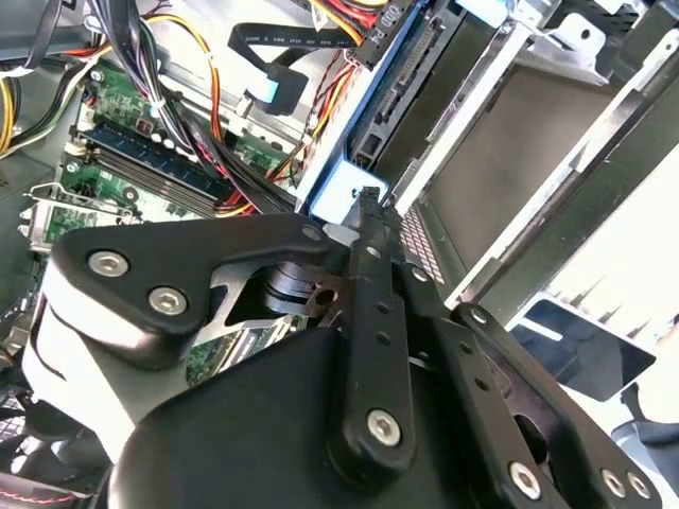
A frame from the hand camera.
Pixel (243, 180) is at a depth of 24cm.
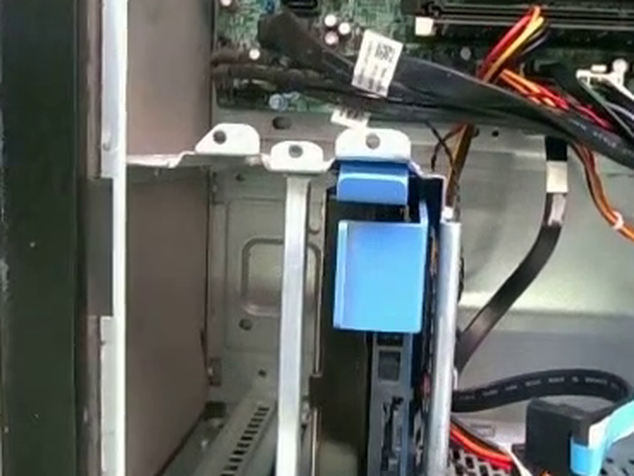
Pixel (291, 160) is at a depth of 16cm.
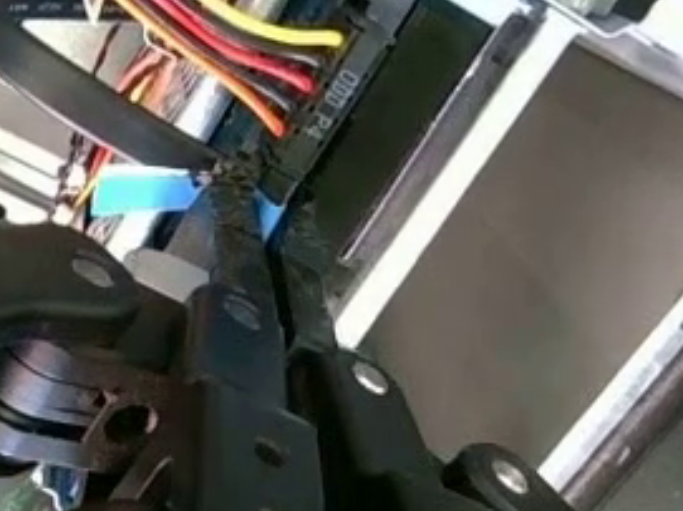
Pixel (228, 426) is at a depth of 9cm.
